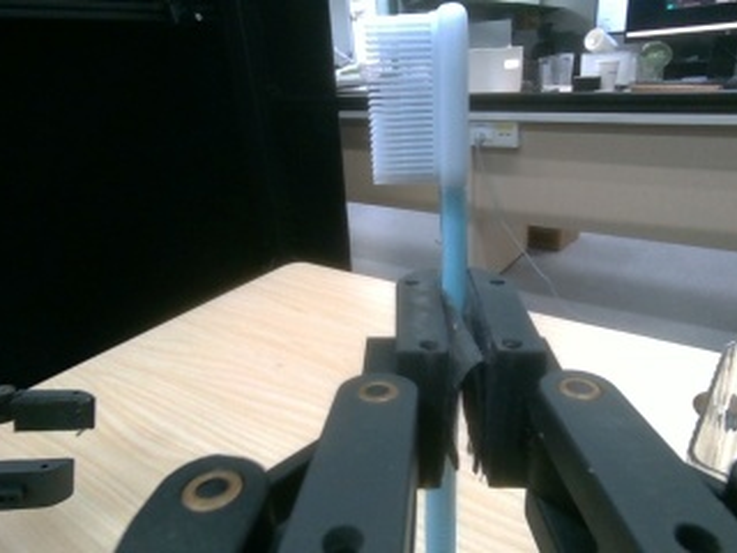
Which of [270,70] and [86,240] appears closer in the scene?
[86,240]

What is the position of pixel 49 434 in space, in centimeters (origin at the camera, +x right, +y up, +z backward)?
(-25.7, -12.8, -42.2)

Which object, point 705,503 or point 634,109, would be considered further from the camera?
point 634,109

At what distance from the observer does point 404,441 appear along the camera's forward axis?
0.197 feet

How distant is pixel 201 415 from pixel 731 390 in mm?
374

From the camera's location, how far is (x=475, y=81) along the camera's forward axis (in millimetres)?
1584

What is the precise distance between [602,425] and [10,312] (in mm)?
1358

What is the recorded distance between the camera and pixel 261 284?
64.9 cm

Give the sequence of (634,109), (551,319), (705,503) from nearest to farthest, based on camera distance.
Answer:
1. (705,503)
2. (551,319)
3. (634,109)

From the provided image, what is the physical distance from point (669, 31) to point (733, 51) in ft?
0.938

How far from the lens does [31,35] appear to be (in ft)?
3.553

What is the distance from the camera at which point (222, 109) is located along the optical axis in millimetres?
1465

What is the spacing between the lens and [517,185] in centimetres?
164.3

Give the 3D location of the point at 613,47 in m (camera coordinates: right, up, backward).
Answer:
(0.845, 0.790, -1.656)

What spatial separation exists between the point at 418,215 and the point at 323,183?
1395mm

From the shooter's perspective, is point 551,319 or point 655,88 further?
point 655,88

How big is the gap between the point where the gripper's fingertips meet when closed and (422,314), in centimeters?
2.3

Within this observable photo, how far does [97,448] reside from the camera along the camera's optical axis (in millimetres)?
400

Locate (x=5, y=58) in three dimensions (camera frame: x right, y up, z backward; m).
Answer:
(-0.728, 0.439, -1.058)

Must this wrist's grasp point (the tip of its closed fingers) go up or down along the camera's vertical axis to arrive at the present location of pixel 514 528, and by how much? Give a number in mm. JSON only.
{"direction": "down", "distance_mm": 143}

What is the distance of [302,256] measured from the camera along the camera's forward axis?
169.6 cm

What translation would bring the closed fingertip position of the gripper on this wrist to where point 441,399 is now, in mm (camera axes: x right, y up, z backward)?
(-6, -13, 33)

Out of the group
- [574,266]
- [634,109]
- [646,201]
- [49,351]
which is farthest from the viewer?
[574,266]

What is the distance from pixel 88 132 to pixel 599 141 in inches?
53.23

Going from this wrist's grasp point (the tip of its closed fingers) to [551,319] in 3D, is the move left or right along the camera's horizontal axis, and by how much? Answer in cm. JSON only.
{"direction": "right", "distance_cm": 17.0}

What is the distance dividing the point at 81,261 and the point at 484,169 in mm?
1212

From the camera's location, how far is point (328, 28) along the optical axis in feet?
4.399
